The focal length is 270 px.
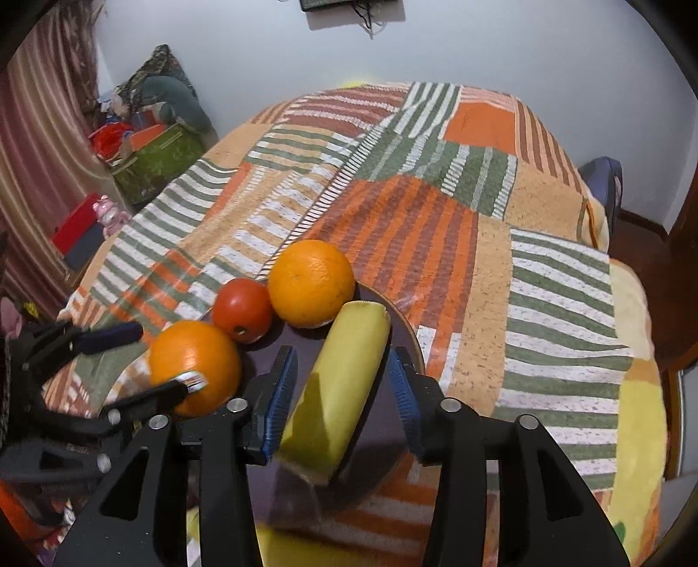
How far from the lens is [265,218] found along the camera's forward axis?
27.4 cm

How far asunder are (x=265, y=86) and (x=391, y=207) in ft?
4.113

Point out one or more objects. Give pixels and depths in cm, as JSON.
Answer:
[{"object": "red tomato", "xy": [242, 310], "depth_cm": 17.9}, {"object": "green box", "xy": [159, 157], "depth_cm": 104.9}, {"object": "dark round plate", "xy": [406, 332], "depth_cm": 17.0}]

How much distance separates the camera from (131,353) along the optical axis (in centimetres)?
21.1

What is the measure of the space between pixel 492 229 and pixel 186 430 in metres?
0.276

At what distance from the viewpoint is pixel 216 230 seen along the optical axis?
0.303 m

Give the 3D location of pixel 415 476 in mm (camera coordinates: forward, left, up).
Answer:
(125, -43, -109)

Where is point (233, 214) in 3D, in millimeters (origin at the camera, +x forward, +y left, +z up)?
(314, 137, 95)

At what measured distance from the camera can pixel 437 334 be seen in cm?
17.4

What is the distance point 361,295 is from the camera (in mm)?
201

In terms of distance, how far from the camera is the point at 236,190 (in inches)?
14.13

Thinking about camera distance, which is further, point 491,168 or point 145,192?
point 145,192

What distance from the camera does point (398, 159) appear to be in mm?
318

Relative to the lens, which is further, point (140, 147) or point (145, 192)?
point (145, 192)

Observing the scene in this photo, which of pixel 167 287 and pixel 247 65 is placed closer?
pixel 167 287

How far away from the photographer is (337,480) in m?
0.120

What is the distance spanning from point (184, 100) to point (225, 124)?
1.000 ft

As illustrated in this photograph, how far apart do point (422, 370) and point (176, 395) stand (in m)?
0.142
